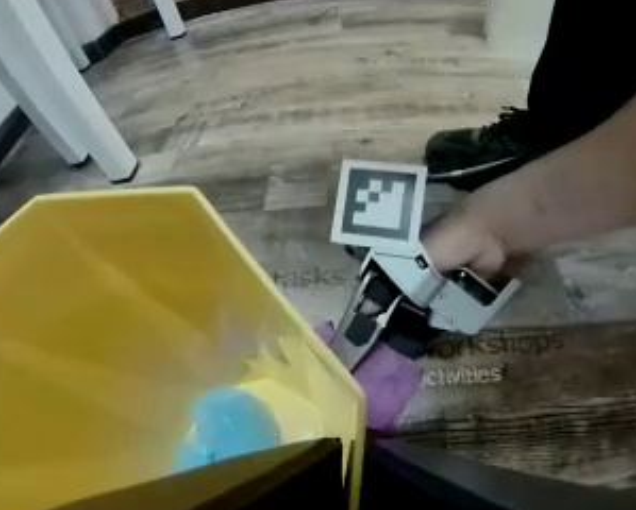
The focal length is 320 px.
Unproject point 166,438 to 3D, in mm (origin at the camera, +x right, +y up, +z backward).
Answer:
(-105, -122, -188)

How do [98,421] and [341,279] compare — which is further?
[341,279]

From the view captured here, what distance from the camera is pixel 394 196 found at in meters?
0.228

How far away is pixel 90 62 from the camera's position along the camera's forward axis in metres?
1.161

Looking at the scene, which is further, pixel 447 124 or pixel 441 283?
pixel 447 124

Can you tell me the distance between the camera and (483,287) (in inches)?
9.32

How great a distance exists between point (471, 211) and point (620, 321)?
30.4 cm

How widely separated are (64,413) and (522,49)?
1.096 meters

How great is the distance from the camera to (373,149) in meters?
0.550

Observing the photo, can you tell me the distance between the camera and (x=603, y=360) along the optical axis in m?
0.291

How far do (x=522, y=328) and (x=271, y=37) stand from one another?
3.414 feet

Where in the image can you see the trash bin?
(269, 326)

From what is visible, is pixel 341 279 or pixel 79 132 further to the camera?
pixel 79 132

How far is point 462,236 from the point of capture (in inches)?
9.23

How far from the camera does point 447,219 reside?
245 millimetres

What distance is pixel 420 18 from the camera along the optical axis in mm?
879

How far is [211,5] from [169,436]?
1566 mm

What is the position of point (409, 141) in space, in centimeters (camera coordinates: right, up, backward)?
(16.1, 20.6, -55.1)
